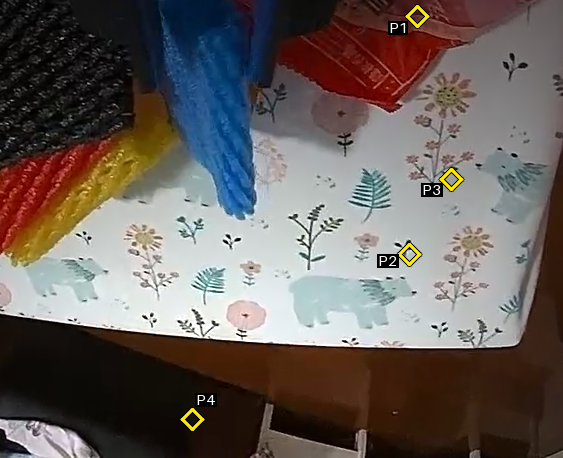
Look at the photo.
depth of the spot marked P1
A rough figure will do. 162 mm
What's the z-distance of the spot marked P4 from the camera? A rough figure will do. 1352 mm
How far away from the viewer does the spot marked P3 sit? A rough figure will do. 221 mm
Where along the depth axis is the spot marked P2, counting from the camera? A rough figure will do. 256 mm
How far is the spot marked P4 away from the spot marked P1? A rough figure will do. 1367 mm
